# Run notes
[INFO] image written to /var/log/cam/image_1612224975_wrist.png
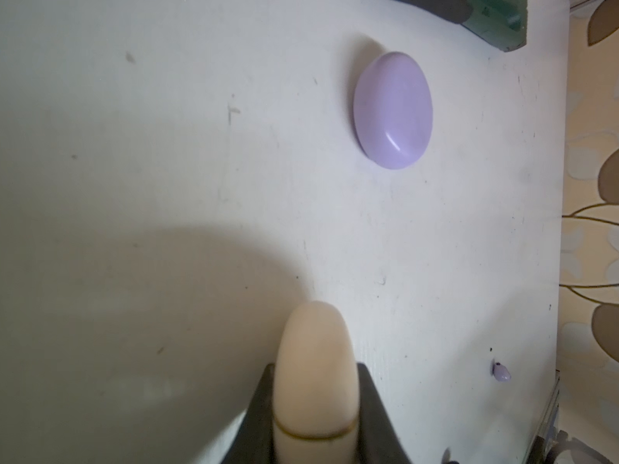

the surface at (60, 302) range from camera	6.3 centimetres
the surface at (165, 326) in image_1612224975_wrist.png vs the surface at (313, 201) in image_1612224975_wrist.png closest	the surface at (165, 326) in image_1612224975_wrist.png
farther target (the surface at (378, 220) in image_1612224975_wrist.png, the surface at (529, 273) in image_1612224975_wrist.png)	the surface at (529, 273) in image_1612224975_wrist.png
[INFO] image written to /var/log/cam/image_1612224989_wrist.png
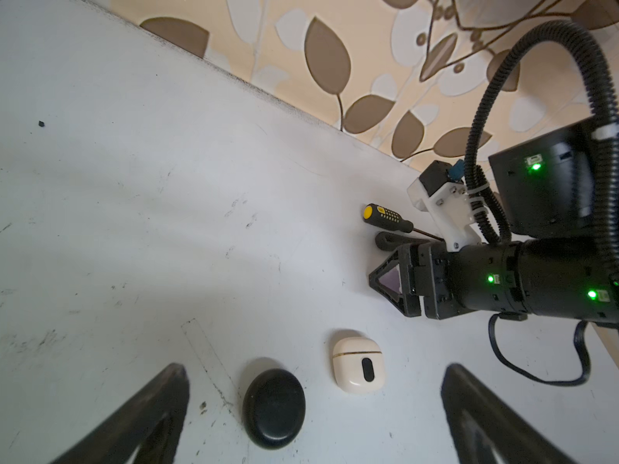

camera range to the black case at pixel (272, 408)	19.2 centimetres
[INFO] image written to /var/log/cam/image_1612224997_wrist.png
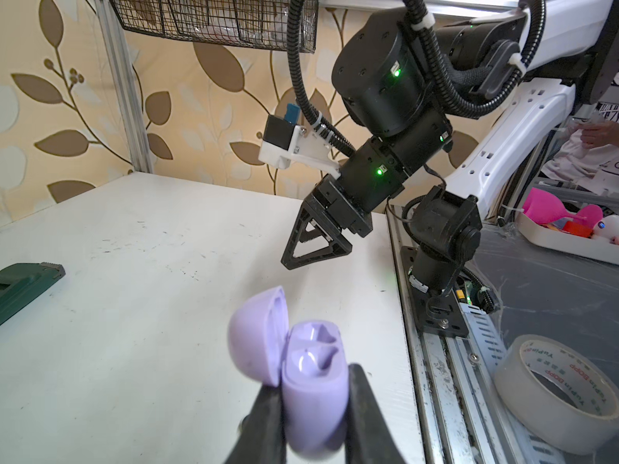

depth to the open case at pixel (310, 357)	8.2 centimetres
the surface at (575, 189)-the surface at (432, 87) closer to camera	the surface at (432, 87)
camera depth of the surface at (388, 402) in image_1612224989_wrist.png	25.7 centimetres
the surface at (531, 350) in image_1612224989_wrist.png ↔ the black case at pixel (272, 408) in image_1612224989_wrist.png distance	45.2 centimetres
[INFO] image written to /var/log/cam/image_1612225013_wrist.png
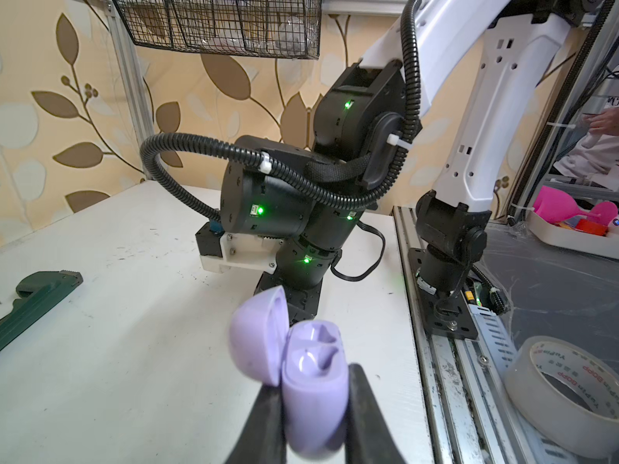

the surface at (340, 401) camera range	7.2 centimetres
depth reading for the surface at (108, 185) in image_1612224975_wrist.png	6.7 centimetres
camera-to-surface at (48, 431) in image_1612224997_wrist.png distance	23.2 centimetres
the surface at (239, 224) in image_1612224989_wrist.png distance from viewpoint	28.8 centimetres
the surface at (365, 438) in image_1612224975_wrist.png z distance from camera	6.3 centimetres
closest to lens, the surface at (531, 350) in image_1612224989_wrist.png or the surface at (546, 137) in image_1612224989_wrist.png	the surface at (546, 137) in image_1612224989_wrist.png
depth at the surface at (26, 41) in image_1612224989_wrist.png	28.9 centimetres
